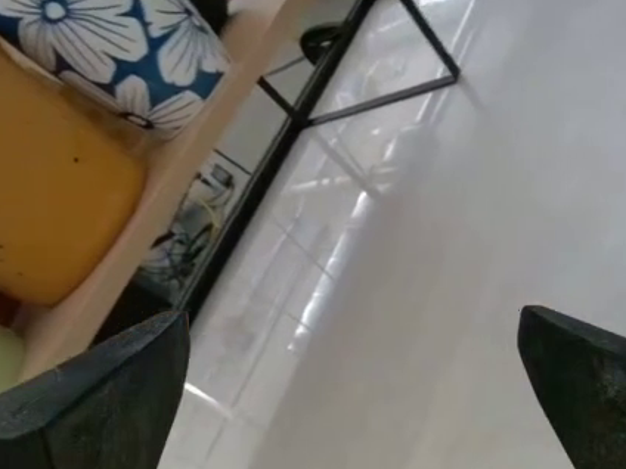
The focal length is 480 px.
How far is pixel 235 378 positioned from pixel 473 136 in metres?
0.252

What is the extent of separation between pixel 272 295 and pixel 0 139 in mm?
242

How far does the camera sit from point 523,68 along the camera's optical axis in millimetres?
348

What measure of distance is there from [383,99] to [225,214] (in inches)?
8.17

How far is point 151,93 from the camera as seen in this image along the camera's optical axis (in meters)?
0.247

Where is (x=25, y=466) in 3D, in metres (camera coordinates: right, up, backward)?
(-0.034, -0.027, -0.055)

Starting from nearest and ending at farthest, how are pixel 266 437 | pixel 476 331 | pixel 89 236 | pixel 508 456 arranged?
pixel 508 456, pixel 89 236, pixel 476 331, pixel 266 437

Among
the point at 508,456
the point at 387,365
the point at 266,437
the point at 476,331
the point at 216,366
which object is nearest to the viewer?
the point at 508,456

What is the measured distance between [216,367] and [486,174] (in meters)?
0.258

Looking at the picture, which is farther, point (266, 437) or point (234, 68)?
point (266, 437)

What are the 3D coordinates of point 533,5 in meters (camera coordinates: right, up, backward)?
(0.176, 0.183, -0.385)

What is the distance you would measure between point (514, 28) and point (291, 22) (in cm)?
20.2

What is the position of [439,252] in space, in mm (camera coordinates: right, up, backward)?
(79, -12, -298)

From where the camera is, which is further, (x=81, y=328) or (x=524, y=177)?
(x=524, y=177)

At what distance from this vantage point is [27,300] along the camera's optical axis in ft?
0.759

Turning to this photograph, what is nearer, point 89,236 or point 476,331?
point 89,236

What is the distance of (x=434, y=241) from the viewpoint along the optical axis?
307 mm

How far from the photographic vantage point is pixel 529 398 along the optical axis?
0.685ft

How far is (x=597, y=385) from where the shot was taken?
0.080 m

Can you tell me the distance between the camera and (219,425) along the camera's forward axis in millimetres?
347

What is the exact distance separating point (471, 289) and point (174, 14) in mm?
213

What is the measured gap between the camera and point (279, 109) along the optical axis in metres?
0.576

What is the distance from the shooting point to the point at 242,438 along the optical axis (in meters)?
0.320
